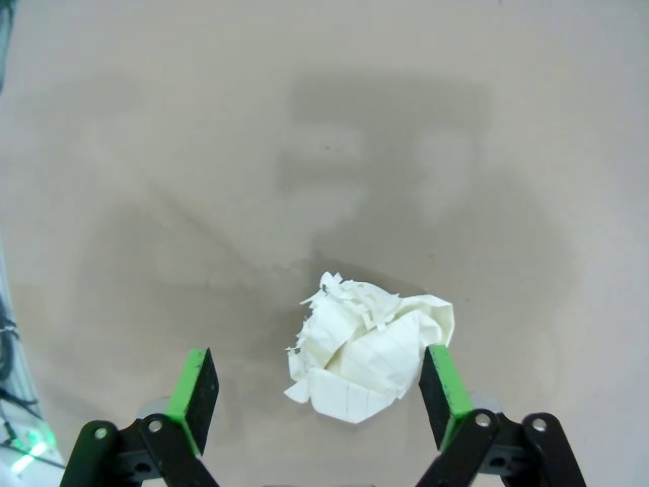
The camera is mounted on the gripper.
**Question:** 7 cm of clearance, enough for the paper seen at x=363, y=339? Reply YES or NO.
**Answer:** YES

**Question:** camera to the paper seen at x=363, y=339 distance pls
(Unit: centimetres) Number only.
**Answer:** 12.8

